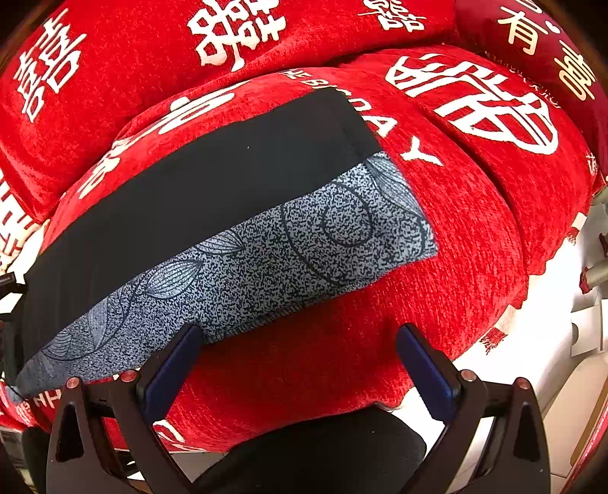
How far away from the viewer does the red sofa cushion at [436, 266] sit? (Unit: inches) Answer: approx. 5.0 inches
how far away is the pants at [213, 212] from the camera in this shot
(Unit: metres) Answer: approx. 0.125 metres
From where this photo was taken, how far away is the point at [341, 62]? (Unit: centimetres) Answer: approx. 31.0 centimetres
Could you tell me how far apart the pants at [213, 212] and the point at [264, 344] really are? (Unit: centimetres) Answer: approx. 7.9 centimetres
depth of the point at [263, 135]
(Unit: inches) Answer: approx. 5.4 inches
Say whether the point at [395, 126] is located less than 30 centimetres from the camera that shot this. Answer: yes
